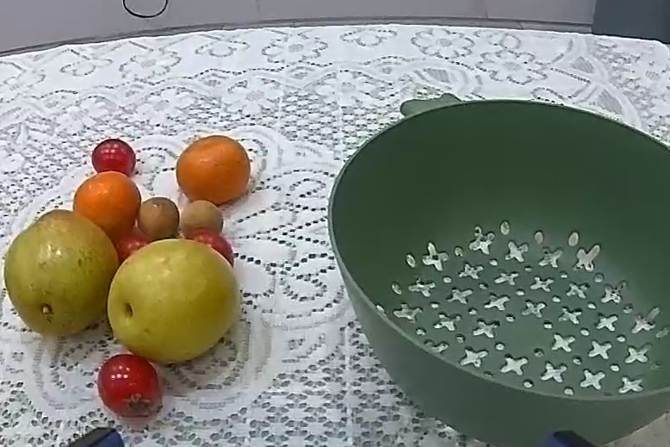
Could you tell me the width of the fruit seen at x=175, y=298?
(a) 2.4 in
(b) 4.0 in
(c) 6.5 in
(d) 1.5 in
a
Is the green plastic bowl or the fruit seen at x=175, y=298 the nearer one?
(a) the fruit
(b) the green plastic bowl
a
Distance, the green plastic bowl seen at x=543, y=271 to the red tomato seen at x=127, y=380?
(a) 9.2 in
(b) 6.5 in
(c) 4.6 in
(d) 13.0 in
a
